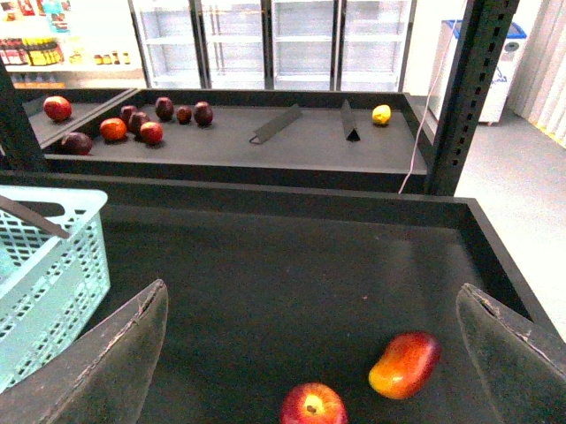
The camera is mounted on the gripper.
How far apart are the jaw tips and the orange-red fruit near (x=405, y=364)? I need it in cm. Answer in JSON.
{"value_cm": 42.0}
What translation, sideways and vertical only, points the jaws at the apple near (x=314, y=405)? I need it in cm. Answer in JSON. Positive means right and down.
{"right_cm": 2.7, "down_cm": 32.0}
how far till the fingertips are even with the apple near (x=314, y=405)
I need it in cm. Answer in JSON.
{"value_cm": 16.3}
